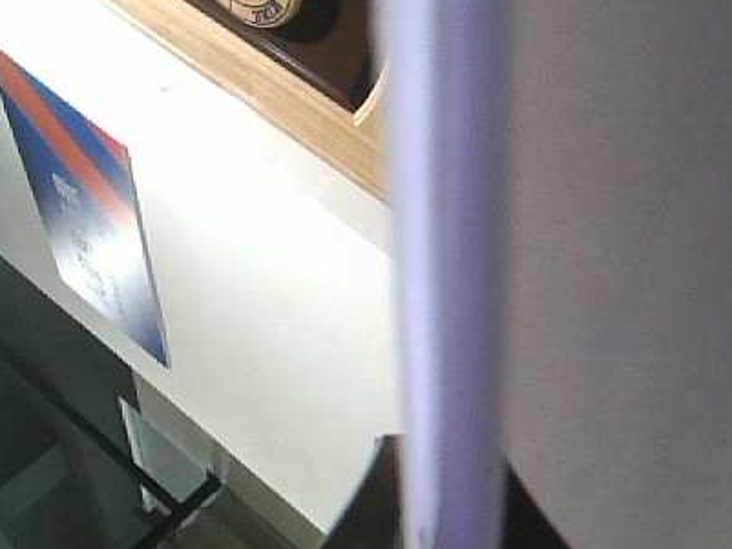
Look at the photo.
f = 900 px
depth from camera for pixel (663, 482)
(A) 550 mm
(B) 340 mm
A
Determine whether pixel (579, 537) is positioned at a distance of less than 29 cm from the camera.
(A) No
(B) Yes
A
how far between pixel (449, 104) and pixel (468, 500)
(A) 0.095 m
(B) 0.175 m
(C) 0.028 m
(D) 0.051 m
D
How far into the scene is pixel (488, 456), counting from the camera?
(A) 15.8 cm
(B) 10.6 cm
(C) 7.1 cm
B
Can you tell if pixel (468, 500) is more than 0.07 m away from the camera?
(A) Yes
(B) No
A
